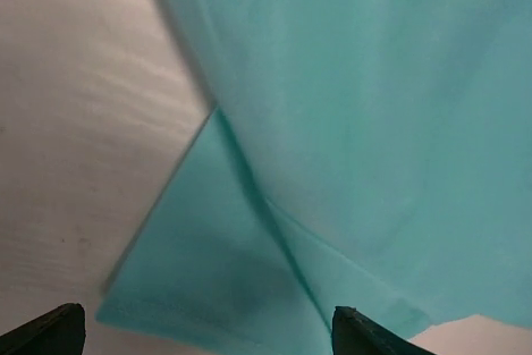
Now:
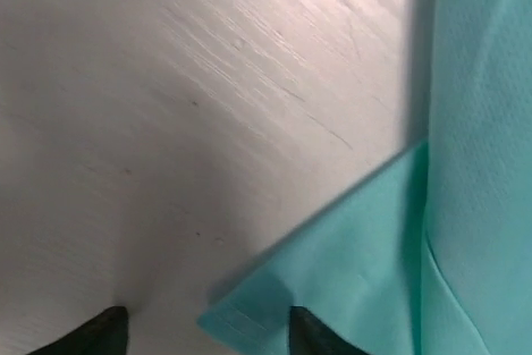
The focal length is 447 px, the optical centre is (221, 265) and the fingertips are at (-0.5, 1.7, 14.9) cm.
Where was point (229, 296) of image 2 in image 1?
[115, 286]
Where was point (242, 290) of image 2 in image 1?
[123, 277]
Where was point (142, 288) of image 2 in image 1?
[35, 302]
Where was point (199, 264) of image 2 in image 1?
[75, 267]
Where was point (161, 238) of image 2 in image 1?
[31, 254]
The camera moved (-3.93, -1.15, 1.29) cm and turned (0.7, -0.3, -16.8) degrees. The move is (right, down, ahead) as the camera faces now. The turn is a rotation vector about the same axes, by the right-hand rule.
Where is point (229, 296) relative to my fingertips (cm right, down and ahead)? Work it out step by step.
In image 1: (115, 286)
Lens distortion: small
Without the rotation = (115, 286) rotated by (-0.7, 0.3, 16.8) degrees = (115, 260)
Shift in x = 115 − 229 = -114 px
Pixels from centre = 115 − 221 = -106 px
Depth = (focal length × move right − pixels from centre × move ahead) / shift = (447 × (-3.93) − (-106) × 1.29) / (-114) = (-1756.71 − (-136.74)) / (-114) = -1619.97 / (-114) = 14.2 cm
Right of the camera = (x − centre x) × depth / focal length = (229 − 221) × 14.2 / 447 = 0.3 cm
Down from the camera = (y − centre y) × depth / focal length = (296 − 265) × 14.2 / 447 = 1.0 cm
Offset = (right, down, depth) − fingertips = (0.3, 1.0, 14.2) − (-0.5, 1.7, 14.9) = (0.8, -0.7, -0.7) cm
Would closing now pinch that exact spot? yes
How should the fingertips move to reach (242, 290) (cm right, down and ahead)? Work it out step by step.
In image 1: (123, 277)
Lens distortion: small
Without the rotation = (123, 277) rotated by (-0.7, 0.3, 16.8) degrees = (125, 254)
Shift in x = 125 − 242 = -117 px
Pixels from centre = 125 − 221 = -96 px
Depth = (focal length × move right − pixels from centre × move ahead) / shift = (447 × (-3.93) − (-96) × 1.29) / (-117) = (-1756.71 − (-123.84)) / (-117) = -1632.87 / (-117) = 14.0 cm
Right of the camera = (x − centre x) × depth / focal length = (242 − 221) × 14.0 / 447 = 0.7 cm
Down from the camera = (y − centre y) × depth / focal length = (290 − 265) × 14.0 / 447 = 0.8 cm
Offset = (right, down, depth) − fingertips = (0.7, 0.8, 14.0) − (-0.5, 1.7, 14.9) = (1.2, -0.9, -0.9) cm
Would closing now pinch that exact spot? maybe
